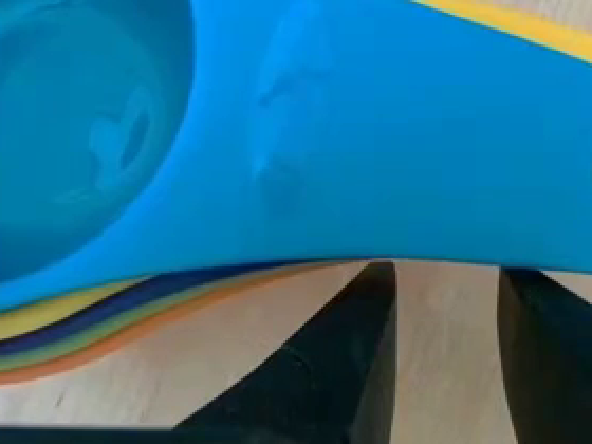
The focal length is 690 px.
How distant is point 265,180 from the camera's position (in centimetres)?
9.0

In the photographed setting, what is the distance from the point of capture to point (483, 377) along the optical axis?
0.490 ft

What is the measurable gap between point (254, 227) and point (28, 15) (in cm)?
5.3

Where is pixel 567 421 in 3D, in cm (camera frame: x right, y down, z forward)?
(3.0, 2.2, 7.4)

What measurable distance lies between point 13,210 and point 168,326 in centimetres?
6.0

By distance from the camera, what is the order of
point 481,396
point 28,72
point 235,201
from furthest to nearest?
1. point 481,396
2. point 28,72
3. point 235,201

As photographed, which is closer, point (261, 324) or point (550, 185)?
point (550, 185)

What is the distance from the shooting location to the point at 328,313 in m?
0.086

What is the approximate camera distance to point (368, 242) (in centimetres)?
9.1

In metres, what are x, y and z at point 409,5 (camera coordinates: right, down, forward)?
(0.016, -0.030, 0.092)

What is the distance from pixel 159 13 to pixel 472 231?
0.056m

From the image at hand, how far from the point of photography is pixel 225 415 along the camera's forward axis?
0.208 ft

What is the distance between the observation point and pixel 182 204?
89 mm

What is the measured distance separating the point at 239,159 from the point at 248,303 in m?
0.070

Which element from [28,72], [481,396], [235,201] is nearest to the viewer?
[235,201]

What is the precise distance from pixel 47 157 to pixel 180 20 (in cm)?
2.9

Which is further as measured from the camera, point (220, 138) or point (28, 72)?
point (28, 72)

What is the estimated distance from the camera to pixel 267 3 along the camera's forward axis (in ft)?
0.303

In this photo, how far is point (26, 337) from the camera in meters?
0.094

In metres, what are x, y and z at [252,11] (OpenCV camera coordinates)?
(-0.006, -0.029, 0.092)

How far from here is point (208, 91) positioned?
0.297 feet

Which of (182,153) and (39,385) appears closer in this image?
(182,153)

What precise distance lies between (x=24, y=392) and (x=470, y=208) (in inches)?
4.30
